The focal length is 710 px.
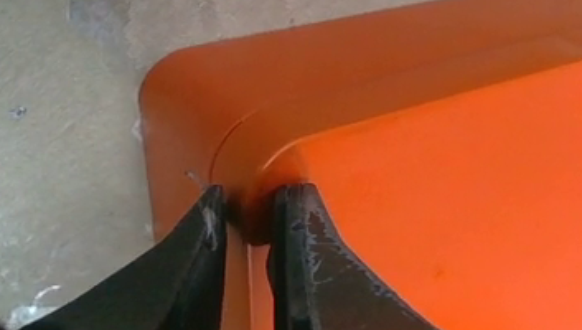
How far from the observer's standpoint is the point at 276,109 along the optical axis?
153mm

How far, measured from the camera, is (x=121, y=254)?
0.214m

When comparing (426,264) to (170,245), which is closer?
(170,245)

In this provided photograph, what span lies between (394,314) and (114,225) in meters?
0.140

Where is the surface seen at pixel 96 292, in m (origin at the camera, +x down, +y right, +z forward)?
(0.016, -0.025, 0.094)

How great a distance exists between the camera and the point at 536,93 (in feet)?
0.555

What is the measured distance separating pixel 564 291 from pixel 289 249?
0.127 m

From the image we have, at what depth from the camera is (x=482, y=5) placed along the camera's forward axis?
0.225m

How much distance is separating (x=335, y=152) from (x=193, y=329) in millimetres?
61

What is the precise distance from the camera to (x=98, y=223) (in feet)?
0.672

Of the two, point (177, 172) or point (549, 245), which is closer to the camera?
point (177, 172)

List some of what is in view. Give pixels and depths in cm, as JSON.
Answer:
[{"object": "box", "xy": [516, 157], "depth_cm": 17.4}]

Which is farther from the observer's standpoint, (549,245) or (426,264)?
(549,245)

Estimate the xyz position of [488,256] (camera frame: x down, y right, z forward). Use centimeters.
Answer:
(2.3, 5.0, 18.3)

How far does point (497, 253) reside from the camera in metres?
0.184

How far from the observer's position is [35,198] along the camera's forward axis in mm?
193

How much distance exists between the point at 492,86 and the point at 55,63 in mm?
108

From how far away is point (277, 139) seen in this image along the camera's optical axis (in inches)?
5.66
